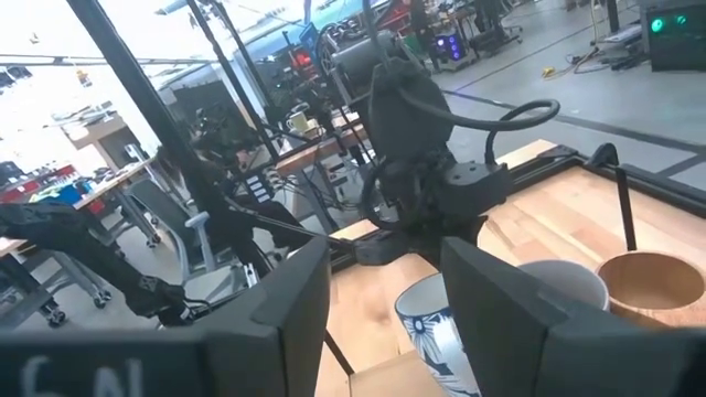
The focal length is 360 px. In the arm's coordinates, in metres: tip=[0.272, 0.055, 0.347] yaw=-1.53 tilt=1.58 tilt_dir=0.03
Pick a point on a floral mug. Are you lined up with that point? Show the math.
Floral mug: at (434, 324)
Where the gripper would land, going straight down: below the picture
Gap right in the picture ≈ -0.010 m
Gap up in the picture ≈ 0.162 m
Picture right, in the arm's axes = (cos(yaw), sin(yaw)) = (cos(-1.53), sin(-1.53)) = (0.041, -0.999)
Picture up, in the arm's axes = (-sin(yaw), cos(yaw)) = (0.999, 0.041)
Move = gap right * picture right + gap up * picture up = -0.010 * (0.041, -0.999) + 0.162 * (0.999, 0.041) = (0.161, 0.017) m
New position = tip + move = (0.272, 0.055) + (0.161, 0.017) = (0.433, 0.072) m
Length of the move = sqrt(0.161^2 + 0.017^2) = 0.162 m
Lined up (within 0.02 m)? 0.162 >= 0.02, so no
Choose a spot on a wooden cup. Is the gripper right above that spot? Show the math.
Wooden cup: at (651, 280)
Where the gripper would land, going straight down: below the picture
Gap right in the picture ≈ 0.211 m
Gap up in the picture ≈ 0.230 m
Picture right, in the arm's axes = (cos(yaw), sin(yaw)) = (cos(-1.53), sin(-1.53)) = (0.041, -0.999)
Picture up, in the arm's axes = (-sin(yaw), cos(yaw)) = (0.999, 0.041)
Move = gap right * picture right + gap up * picture up = 0.211 * (0.041, -0.999) + 0.230 * (0.999, 0.041) = (0.238, -0.201) m
New position = tip + move = (0.272, 0.055) + (0.238, -0.201) = (0.510, -0.146) m
Length of the move = sqrt(0.238^2 + (-0.201)^2) = 0.312 m
Lined up (within 0.02 m)? 0.312 >= 0.02, so no
